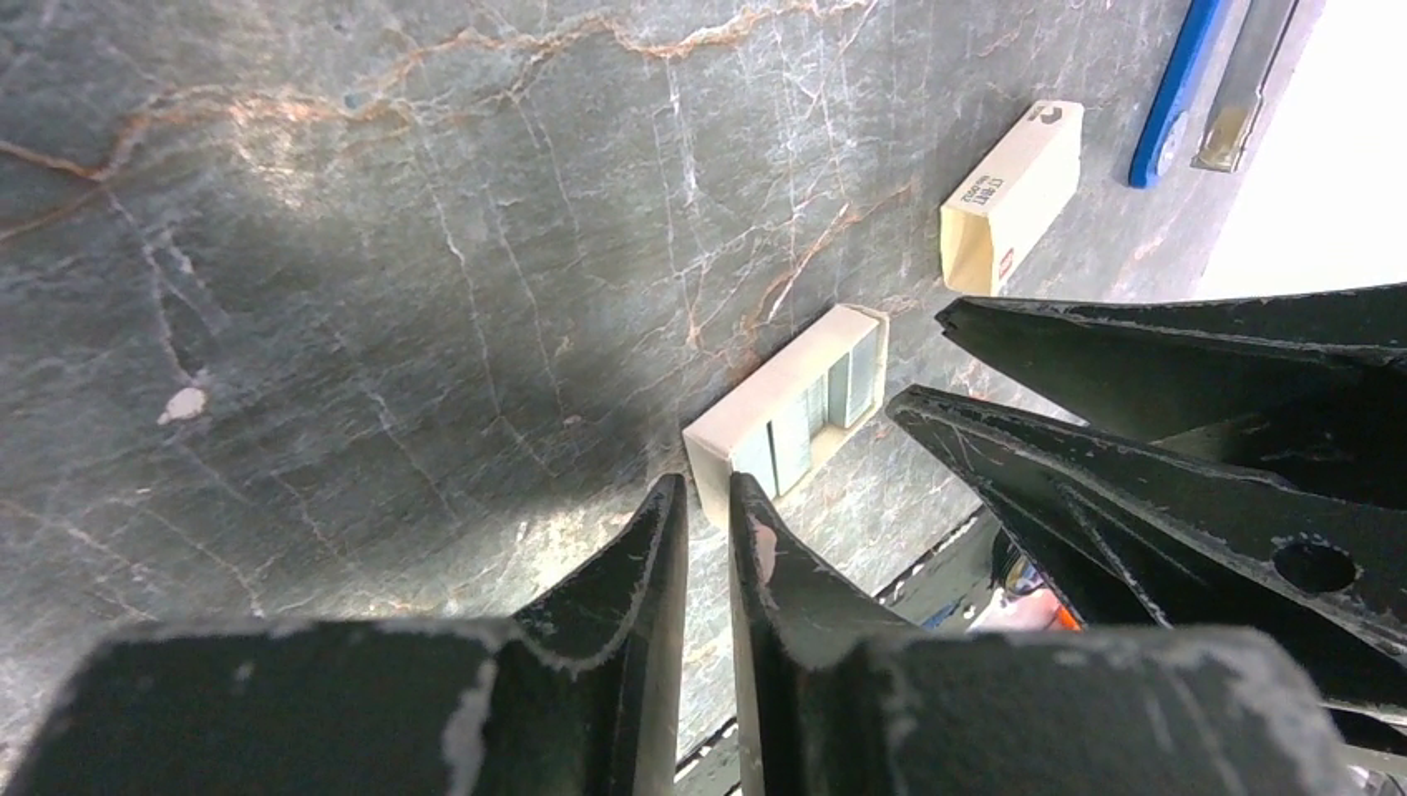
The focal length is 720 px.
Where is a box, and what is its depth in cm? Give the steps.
Position in the image: (999, 211)
Opposite edges: (946, 280), (1080, 105)
Span in the image = sqrt((1080 - 946)^2 + (280 - 105)^2) = 220 px
Actual span ≈ 6.2 cm
Distance = focal length * actual span / span in the image = 720 * 6.2 / 220 = 20.3 cm
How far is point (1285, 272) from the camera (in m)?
0.60
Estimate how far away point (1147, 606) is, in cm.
13.9
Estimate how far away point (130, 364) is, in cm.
7.6
